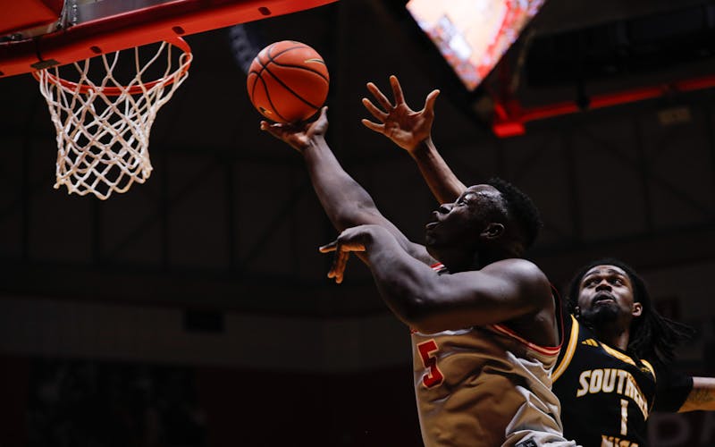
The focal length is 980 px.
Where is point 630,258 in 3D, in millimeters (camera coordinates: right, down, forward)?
(3346, 433, 11992)

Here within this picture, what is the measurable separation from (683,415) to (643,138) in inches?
141

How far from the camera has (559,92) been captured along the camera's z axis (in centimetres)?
1259

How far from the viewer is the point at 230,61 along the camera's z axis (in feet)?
41.4

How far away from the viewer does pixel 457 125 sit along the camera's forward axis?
13.2 meters

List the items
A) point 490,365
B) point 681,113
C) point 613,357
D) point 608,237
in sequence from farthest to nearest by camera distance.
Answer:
point 608,237 > point 681,113 > point 613,357 > point 490,365

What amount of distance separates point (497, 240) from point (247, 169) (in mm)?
10630

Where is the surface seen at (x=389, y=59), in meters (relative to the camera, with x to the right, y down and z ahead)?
(0.42, -2.16, 12.86)

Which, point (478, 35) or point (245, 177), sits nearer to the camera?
point (478, 35)

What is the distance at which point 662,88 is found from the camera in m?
7.61

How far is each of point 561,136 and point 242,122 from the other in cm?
426

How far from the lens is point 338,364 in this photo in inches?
508

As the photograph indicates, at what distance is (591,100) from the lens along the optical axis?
307 inches

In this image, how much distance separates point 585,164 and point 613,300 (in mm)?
8644

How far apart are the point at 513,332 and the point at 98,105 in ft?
19.2

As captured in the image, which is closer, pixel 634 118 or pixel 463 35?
pixel 463 35

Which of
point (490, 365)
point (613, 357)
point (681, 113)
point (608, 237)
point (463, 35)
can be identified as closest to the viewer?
point (490, 365)

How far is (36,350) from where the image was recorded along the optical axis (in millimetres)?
11555

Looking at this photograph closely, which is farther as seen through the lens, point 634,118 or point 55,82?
point 634,118

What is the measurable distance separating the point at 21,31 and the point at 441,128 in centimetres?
959

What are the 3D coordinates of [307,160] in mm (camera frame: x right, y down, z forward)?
(-199, -248, 3855)

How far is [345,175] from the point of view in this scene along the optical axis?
379 cm

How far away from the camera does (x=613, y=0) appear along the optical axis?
7.60 meters
